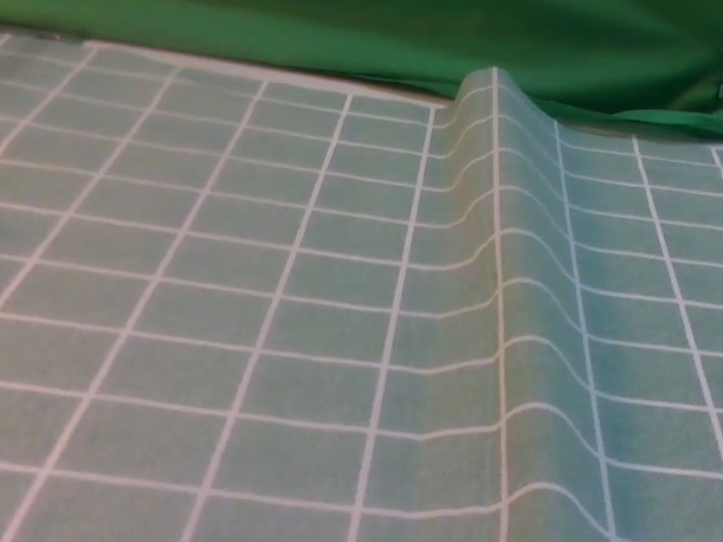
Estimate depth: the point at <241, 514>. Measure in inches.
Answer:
13.3 inches.
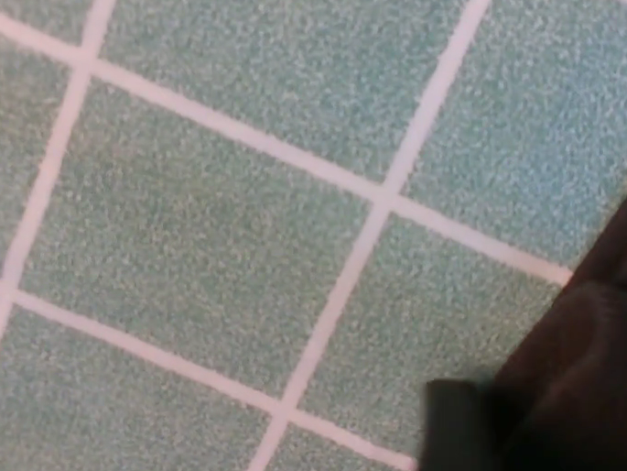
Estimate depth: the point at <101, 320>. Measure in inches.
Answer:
5.2 inches.
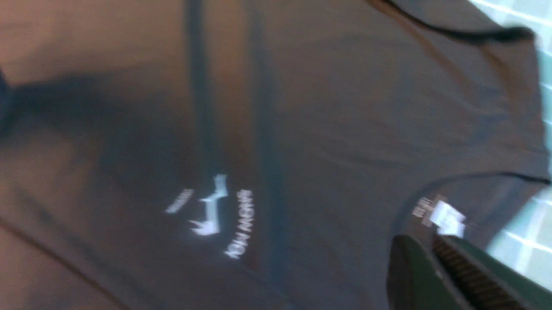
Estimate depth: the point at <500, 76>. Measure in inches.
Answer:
14.8 inches.
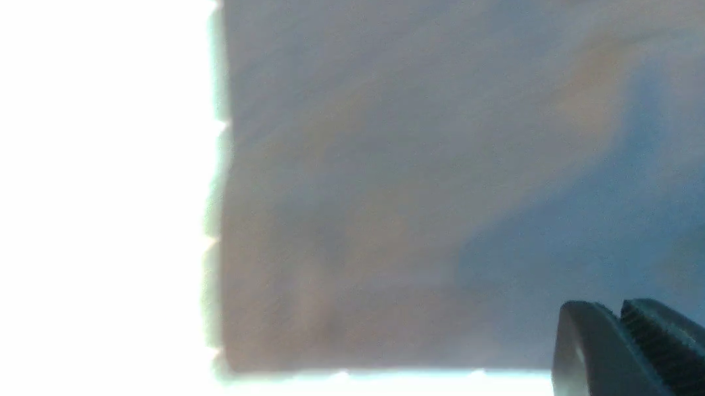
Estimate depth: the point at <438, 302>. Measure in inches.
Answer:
7.8 inches.
